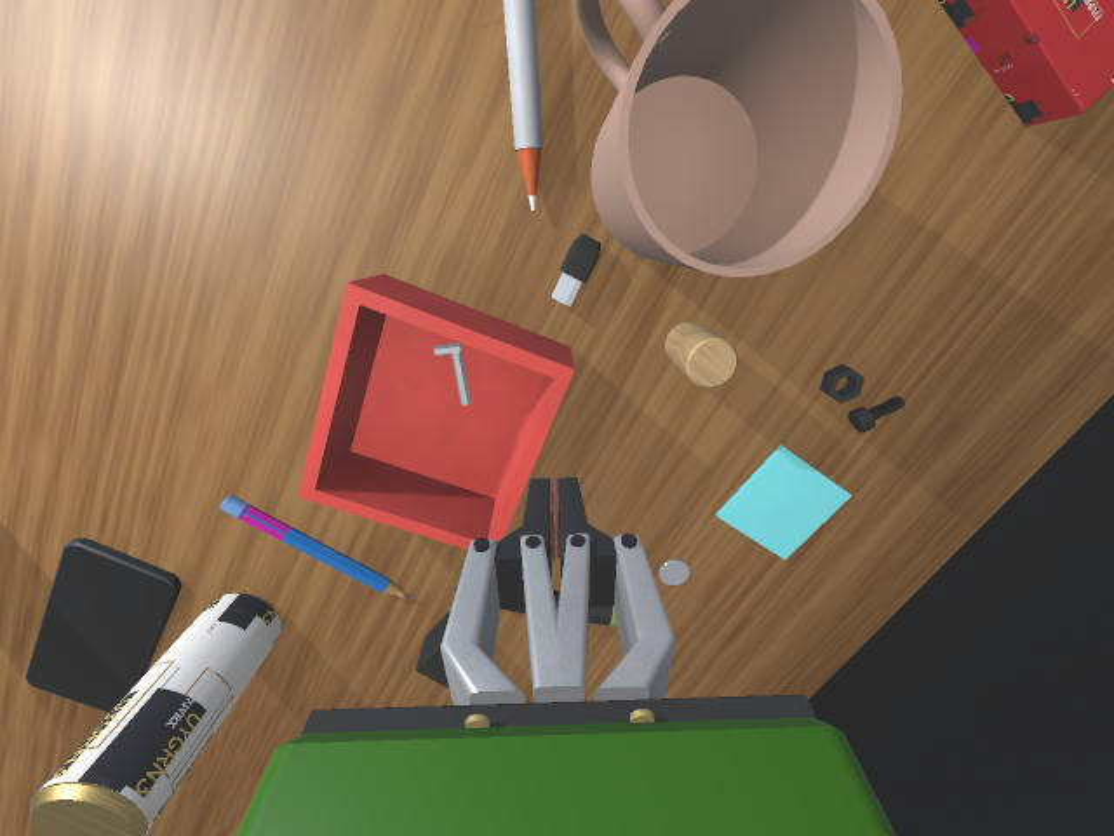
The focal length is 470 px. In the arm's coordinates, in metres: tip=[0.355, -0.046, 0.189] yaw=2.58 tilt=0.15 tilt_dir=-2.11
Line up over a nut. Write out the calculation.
Nut: pixel (850, 385)
Spot straight below the gripper: (552, 394)
Offset right in the image: about 0.182 m
Offset up in the image: about 0.004 m
Image right, in the arm's axes = (cos(yaw), sin(yaw)) = (cos(2.58), sin(2.58)) = (-0.846, 0.533)
Image up, in the arm's axes = (-sin(yaw), cos(yaw)) = (-0.533, -0.846)
Move = offset right * image right + offset up * image up = 0.182 * (-0.846, 0.533) + 0.004 * (-0.533, -0.846) = (-0.156, 0.094) m
Target = tip + move = (0.355, -0.046) + (-0.156, 0.094) = (0.199, 0.048) m
Distance to move = sqrt((-0.156)^2 + 0.094^2) = 0.182 m
Lined up already (within 0.02 m)? 0.182 >= 0.02, so no
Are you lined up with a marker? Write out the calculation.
Marker: pixel (524, 89)
Spot straight below the gripper: (552, 394)
Offset right in the image: about -0.009 m
Offset up in the image: about 0.156 m
Image right, in the arm's axes = (cos(yaw), sin(yaw)) = (cos(2.58), sin(2.58)) = (-0.846, 0.533)
Image up, in the arm's axes = (-sin(yaw), cos(yaw)) = (-0.533, -0.846)
Move = offset right * image right + offset up * image up = -0.009 * (-0.846, 0.533) + 0.156 * (-0.533, -0.846) = (-0.076, -0.137) m
Target = tip + move = (0.355, -0.046) + (-0.076, -0.137) = (0.279, -0.183) m
Distance to move = sqrt((-0.076)^2 + (-0.137)^2) = 0.157 m
Lined up (within 0.02 m)? 0.157 >= 0.02, so no
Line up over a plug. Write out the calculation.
Plug: pixel (577, 269)
Spot straight below the gripper: (552, 394)
Offset right in the image: about 0.014 m
Offset up in the image: about 0.075 m
Image right, in the arm's axes = (cos(yaw), sin(yaw)) = (cos(2.58), sin(2.58)) = (-0.846, 0.533)
Image up, in the arm's axes = (-sin(yaw), cos(yaw)) = (-0.533, -0.846)
Move = offset right * image right + offset up * image up = 0.014 * (-0.846, 0.533) + 0.075 * (-0.533, -0.846) = (-0.052, -0.056) m
Target = tip + move = (0.355, -0.046) + (-0.052, -0.056) = (0.303, -0.102) m
Distance to move = sqrt((-0.052)^2 + (-0.056)^2) = 0.076 m
Lined up already (within 0.02 m)? 0.076 >= 0.02, so no
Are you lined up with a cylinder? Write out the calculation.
Cylinder: pixel (702, 354)
Spot straight below the gripper: (552, 394)
Offset right in the image: about 0.075 m
Offset up in the image: about 0.035 m
Image right, in the arm's axes = (cos(yaw), sin(yaw)) = (cos(2.58), sin(2.58)) = (-0.846, 0.533)
Image up, in the arm's axes = (-sin(yaw), cos(yaw)) = (-0.533, -0.846)
Move = offset right * image right + offset up * image up = 0.075 * (-0.846, 0.533) + 0.035 * (-0.533, -0.846) = (-0.082, 0.010) m
Target = tip + move = (0.355, -0.046) + (-0.082, 0.010) = (0.273, -0.036) m
Distance to move = sqrt((-0.082)^2 + 0.010^2) = 0.083 m
Lined up (within 0.02 m)? 0.083 >= 0.02, so no
